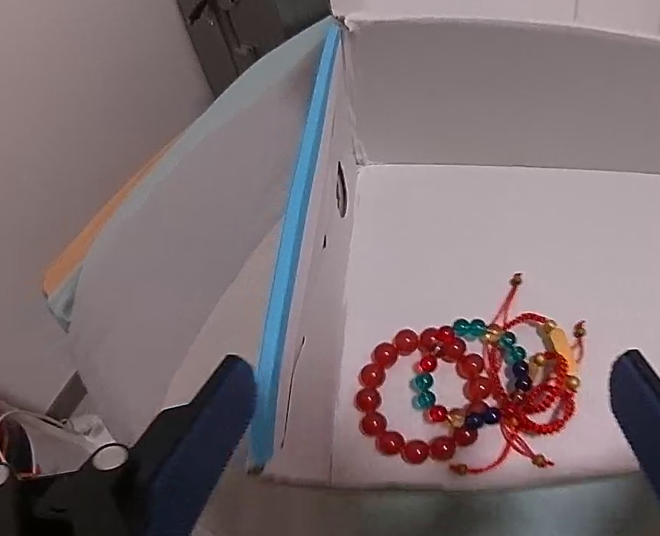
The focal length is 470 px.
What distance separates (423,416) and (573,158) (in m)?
0.216

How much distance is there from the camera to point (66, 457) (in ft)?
2.332

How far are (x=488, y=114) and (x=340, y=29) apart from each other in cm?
11.5

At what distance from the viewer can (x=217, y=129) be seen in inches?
16.09

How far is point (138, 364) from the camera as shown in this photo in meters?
0.318

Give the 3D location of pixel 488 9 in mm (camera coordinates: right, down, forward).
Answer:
(154, -269, 415)

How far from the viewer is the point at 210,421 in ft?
0.310

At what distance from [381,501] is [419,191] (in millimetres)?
205

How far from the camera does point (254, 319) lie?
301 millimetres

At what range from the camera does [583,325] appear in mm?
254

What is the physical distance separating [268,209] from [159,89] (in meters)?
0.537

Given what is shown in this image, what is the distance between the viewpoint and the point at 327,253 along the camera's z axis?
237 mm

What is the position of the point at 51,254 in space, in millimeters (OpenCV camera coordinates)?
(-495, -14, 725)

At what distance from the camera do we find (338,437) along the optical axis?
9.71 inches

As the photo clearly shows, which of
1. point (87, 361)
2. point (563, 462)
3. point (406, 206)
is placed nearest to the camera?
point (563, 462)

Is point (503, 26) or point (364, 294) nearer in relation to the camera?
point (503, 26)

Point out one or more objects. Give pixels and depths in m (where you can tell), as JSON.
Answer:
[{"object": "open white cardboard box", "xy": [558, 86], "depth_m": 0.258}, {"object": "red bead bracelet", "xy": [390, 408]}]

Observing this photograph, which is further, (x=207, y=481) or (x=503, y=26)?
(x=503, y=26)
